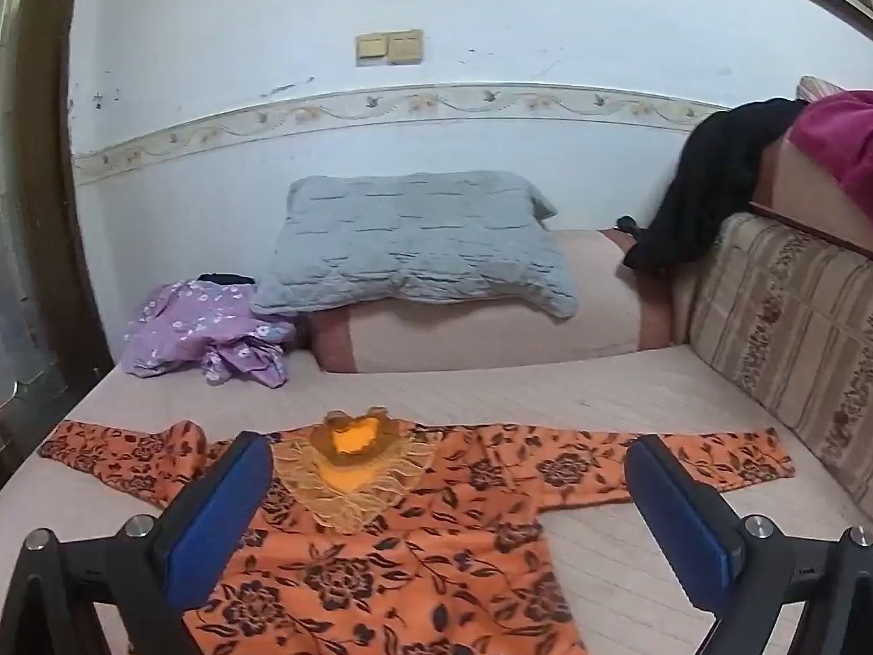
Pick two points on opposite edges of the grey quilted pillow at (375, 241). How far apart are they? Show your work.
True span ≈ 58.1 cm
Opposite edges: (277, 239), (554, 245)
Apparent span = √((554 − 277)² + (245 − 239)²) = 277 px
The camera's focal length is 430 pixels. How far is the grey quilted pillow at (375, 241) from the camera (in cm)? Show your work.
Distance from the camera = focal length × true span ÷ apparent span = 430 × 58.1 ÷ 277 = 90.2 cm
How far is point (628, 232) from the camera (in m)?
1.072
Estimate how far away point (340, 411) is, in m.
0.673
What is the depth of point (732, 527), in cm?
6.4
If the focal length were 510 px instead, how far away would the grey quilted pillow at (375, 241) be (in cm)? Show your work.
Distance from the camera = focal length × true span ÷ apparent span = 510 × 58.1 ÷ 277 = 107.0 cm
